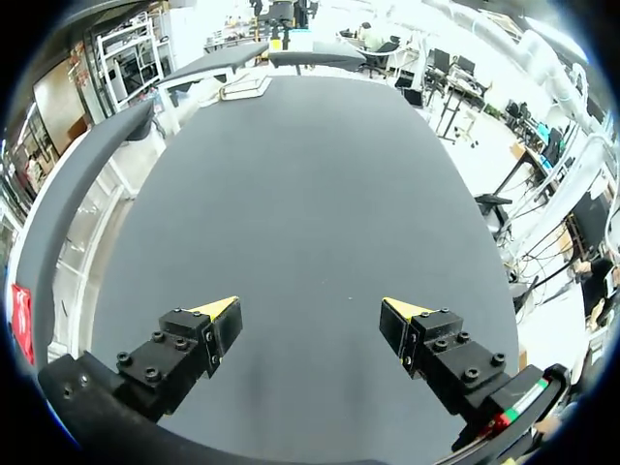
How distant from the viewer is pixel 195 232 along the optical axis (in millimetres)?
267

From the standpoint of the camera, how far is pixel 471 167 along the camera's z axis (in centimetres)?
173.6

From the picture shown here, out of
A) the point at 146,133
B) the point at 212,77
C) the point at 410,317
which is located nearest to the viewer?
the point at 410,317

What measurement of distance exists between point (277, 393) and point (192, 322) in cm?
16.9

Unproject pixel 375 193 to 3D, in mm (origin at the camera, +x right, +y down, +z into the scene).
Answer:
(106, -60, 316)

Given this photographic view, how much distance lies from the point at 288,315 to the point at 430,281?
0.191m

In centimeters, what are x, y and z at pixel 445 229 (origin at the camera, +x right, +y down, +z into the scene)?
(22.2, -0.2, 28.4)

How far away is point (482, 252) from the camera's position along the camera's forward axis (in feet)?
0.859

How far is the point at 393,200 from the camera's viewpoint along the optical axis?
0.310 metres

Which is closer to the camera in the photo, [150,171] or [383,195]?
[383,195]

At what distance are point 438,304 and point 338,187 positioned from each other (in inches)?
9.05

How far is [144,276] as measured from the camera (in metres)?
0.224

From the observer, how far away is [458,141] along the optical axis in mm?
2006

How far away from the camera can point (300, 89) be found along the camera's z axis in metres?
0.564

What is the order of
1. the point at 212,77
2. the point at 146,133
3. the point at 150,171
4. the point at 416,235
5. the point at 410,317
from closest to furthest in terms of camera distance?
the point at 410,317, the point at 416,235, the point at 150,171, the point at 146,133, the point at 212,77

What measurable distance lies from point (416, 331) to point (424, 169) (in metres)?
0.389

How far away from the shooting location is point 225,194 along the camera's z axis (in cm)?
30.6

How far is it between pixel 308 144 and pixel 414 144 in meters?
0.252

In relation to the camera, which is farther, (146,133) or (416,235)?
(146,133)

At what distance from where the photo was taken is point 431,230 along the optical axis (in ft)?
0.925

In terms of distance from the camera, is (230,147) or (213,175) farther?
(230,147)

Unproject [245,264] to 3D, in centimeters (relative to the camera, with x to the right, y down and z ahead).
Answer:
(-8.0, 4.3, 24.5)

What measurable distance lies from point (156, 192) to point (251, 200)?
0.684ft
